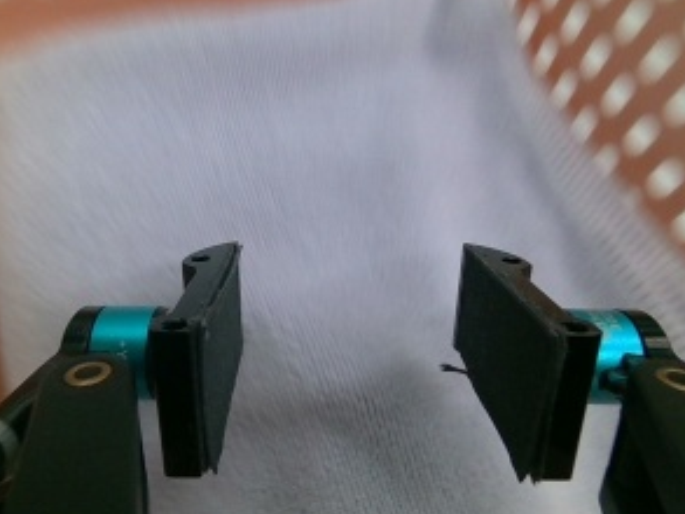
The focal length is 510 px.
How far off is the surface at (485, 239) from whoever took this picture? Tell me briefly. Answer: Somewhere near 211 mm.
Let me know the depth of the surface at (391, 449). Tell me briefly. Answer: Approximately 174 mm.
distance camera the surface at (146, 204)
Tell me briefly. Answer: I'd estimate 188 mm.
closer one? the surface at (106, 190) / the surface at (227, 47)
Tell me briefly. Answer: The surface at (106, 190) is closer.
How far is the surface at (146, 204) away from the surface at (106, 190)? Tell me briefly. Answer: About 16 mm, straight-line.
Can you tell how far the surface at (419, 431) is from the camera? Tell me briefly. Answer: The depth is 177 mm.
